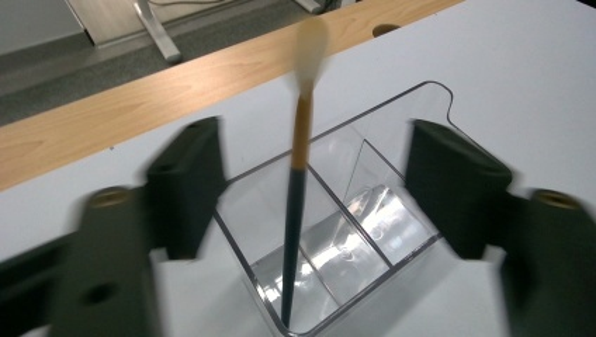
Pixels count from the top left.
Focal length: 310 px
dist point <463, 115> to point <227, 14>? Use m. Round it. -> 1.67 metres
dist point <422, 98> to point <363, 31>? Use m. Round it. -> 0.28 metres
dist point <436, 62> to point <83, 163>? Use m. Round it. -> 0.36 metres
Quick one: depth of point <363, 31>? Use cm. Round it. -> 40 centimetres
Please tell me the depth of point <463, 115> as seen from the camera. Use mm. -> 289 millimetres
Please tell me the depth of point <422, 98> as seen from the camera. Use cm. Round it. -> 16 centimetres
